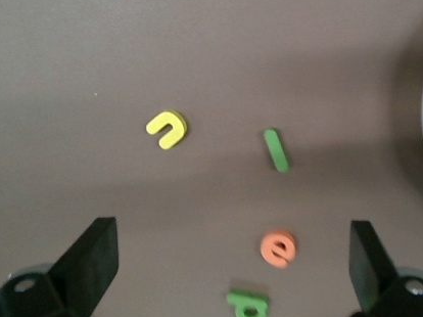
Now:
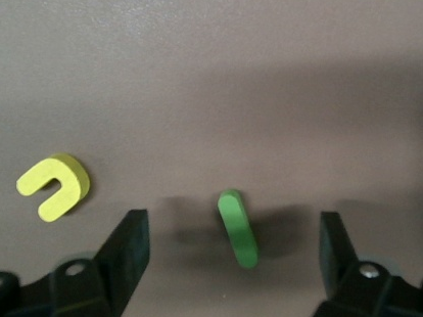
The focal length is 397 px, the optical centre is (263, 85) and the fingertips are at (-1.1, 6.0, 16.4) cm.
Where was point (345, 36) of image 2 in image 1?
[336, 36]
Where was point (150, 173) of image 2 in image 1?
[223, 119]
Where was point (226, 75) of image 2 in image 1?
[267, 60]
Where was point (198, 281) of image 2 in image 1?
[252, 181]
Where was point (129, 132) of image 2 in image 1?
[209, 95]
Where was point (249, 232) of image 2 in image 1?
[283, 151]
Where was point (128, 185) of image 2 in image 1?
[209, 127]
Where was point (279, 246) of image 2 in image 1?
[301, 160]
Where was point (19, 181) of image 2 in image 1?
[148, 125]
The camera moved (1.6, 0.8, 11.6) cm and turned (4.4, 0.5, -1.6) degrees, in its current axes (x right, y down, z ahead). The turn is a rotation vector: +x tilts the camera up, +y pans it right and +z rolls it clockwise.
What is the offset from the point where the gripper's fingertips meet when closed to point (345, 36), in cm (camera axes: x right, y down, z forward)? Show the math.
Match in image 1: (336, 36)
Lens distortion: small
Corrected for the turn = (336, 36) rotated by (-4.4, -0.5, 1.6) degrees = (333, 69)
Disparity in y = 69 − 36 = 33 px
Pixels from centre = 69 − 85 = -16 px
Depth = (focal length × move down − pixels from centre × move ahead) / disparity = (397 × 0.8 − (-16) × 11.6) / 33 = (317.6 − (-185.6)) / 33 = 503.2 / 33 = 15.2 cm
Right of the camera = (x − centre x) × depth / focal length = (345 − 263) × 15.2 / 397 = 3.1 cm
Down from the camera = (y − centre y) × depth / focal length = (36 − 85) × 15.2 / 397 = -1.9 cm
From the fingertips = (right, down, depth) − fingertips = (3.1, -1.9, 15.2) − (-1.1, 6.0, 16.4) = (4.2, -7.9, -1.2) cm
Between the fingers? no
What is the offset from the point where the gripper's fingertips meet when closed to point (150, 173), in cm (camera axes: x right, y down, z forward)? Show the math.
Match in image 1: (223, 119)
Lens distortion: small
Corrected for the turn = (223, 119) rotated by (-4.4, -0.5, 1.6) degrees = (218, 149)
Disparity in x = 218 − 150 = 68 px
Pixels from centre = 218 − 263 = -45 px
Depth = (focal length × move right − pixels from centre × move ahead) / disparity = (397 × 1.6 − (-45) × 11.6) / 68 = (635.2 − (-522)) / 68 = 1157.2 / 68 = 17.0 cm
Right of the camera = (x − centre x) × depth / focal length = (150 − 263) × 17.0 / 397 = -4.8 cm
Down from the camera = (y − centre y) × depth / focal length = (173 − 85) × 17.0 / 397 = 3.8 cm
From the fingertips = (right, down, depth) − fingertips = (-4.8, 3.8, 17.0) − (-1.1, 6.0, 16.4) = (-3.7, -2.2, 0.6) cm
Between the fingers? no
